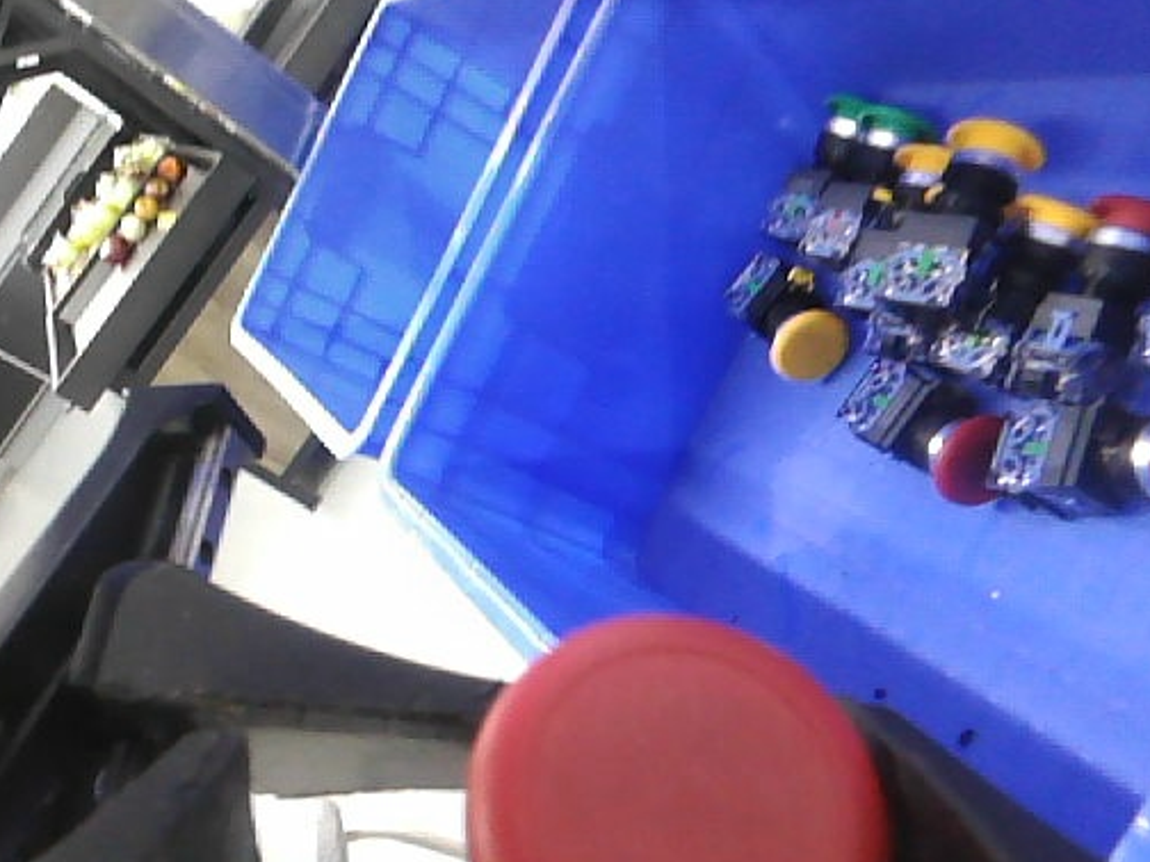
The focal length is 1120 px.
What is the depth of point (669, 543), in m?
0.606
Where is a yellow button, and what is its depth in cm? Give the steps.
Position in the image: (808, 347)
Opposite edges: (772, 345), (847, 345)
Span in the image = 847 − 772 = 75 px
Physical span ≈ 3.7 cm
Depth = focal length × physical span / span in the image = 1120 × 3.7 / 75 = 55.3 cm
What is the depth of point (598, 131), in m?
0.549
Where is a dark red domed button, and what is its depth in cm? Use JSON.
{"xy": [676, 817], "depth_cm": 9.6}
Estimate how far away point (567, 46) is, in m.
0.585
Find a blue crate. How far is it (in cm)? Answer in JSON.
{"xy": [601, 452], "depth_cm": 60.1}
